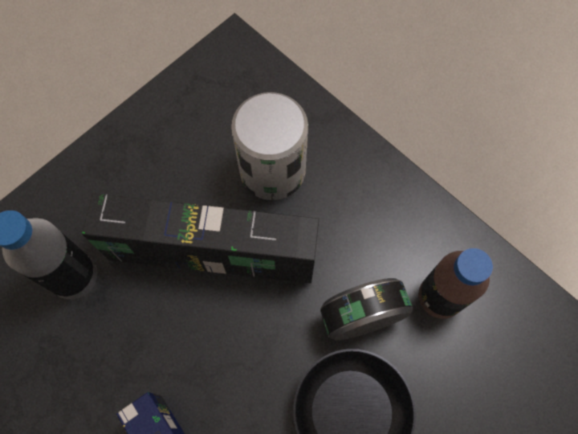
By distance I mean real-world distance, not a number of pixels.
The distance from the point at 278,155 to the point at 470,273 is 203 mm.
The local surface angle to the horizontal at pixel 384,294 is 18 deg.
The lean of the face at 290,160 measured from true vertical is 0 deg.
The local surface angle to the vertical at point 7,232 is 90 deg.
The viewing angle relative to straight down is 20 deg.
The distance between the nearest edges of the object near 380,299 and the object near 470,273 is 22 mm.
